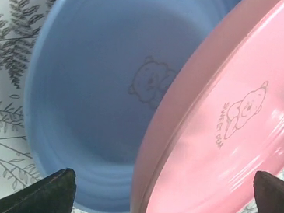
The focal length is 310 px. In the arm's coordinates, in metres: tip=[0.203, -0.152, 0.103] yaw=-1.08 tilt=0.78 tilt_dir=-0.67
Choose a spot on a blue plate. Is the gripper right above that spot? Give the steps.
Blue plate: at (110, 67)
Going straight down, the gripper lands at: (78, 113)
Gap right in the picture ≈ 0.028 m
Gap up in the picture ≈ 0.025 m
Picture right, in the arm's axes = (cos(yaw), sin(yaw)) = (cos(-1.08), sin(-1.08)) = (0.471, -0.882)
Picture up, in the arm's axes = (-sin(yaw), cos(yaw)) = (0.882, 0.471)
Move = gap right * picture right + gap up * picture up = 0.028 * (0.471, -0.882) + 0.025 * (0.882, 0.471) = (0.035, -0.013) m
Goal = tip + move = (0.203, -0.152) + (0.035, -0.013) = (0.238, -0.165) m
Length of the move = sqrt(0.035^2 + (-0.013)^2) = 0.037 m
Lined up (within 0.02 m)? 0.037 >= 0.02, so no
